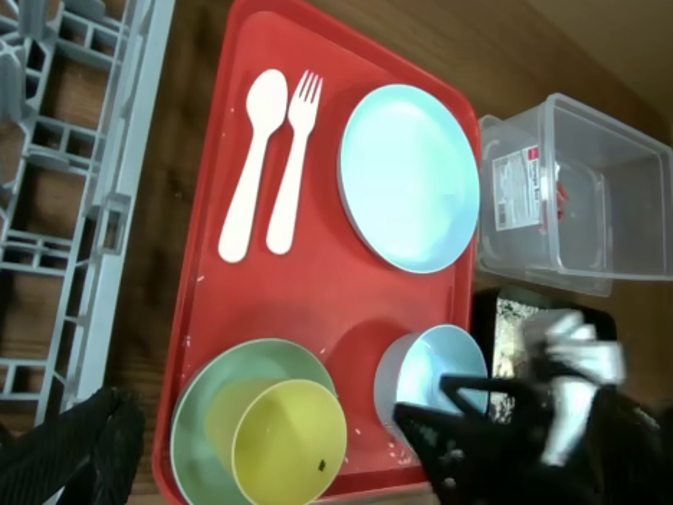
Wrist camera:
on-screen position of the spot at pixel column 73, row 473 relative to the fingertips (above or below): below
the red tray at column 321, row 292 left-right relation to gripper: left
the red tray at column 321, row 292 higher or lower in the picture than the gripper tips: higher
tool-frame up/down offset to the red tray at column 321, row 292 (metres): down 0.137
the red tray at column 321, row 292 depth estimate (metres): 0.395
